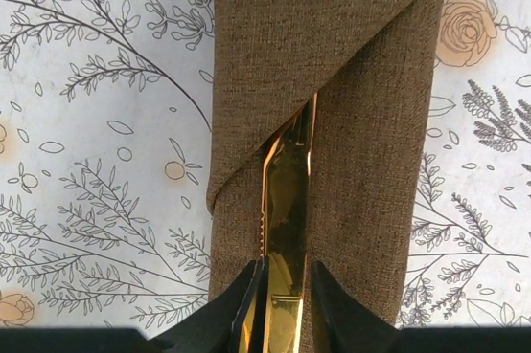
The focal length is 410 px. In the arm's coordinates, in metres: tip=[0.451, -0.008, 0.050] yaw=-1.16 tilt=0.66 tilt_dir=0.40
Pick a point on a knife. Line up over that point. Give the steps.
Knife: pixel (288, 209)
Going straight down, the gripper lands at: (287, 247)
Gap right in the picture ~ 0.000 m
Gap up in the picture ~ 0.017 m
Picture right, in the arm's axes = (cos(yaw), sin(yaw)) = (cos(-1.16), sin(-1.16)) = (0.399, -0.917)
Picture up, in the arm's axes = (-sin(yaw), cos(yaw)) = (0.917, 0.399)
Move = gap right * picture right + gap up * picture up = 0.000 * (0.399, -0.917) + 0.017 * (0.917, 0.399) = (0.016, 0.007) m
Target = tip + move = (0.451, -0.008) + (0.016, 0.007) = (0.467, -0.001) m
Distance to move = sqrt(0.016**2 + 0.007**2) = 0.017 m
Lined up already (within 0.02 m)? 0.017 < 0.02, so yes
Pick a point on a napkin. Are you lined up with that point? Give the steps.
Napkin: pixel (364, 122)
Going straight down, the gripper lands at: (287, 247)
Gap right in the picture ~ 0.030 m
Gap up in the picture ~ 0.051 m
Picture right, in the arm's axes = (cos(yaw), sin(yaw)) = (cos(-1.16), sin(-1.16)) = (0.399, -0.917)
Picture up, in the arm's axes = (-sin(yaw), cos(yaw)) = (0.917, 0.399)
Move = gap right * picture right + gap up * picture up = 0.030 * (0.399, -0.917) + 0.051 * (0.917, 0.399) = (0.059, -0.007) m
Target = tip + move = (0.451, -0.008) + (0.059, -0.007) = (0.510, -0.015) m
Distance to move = sqrt(0.059**2 + (-0.007)**2) = 0.059 m
Lined up (within 0.02 m)? 0.059 >= 0.02, so no
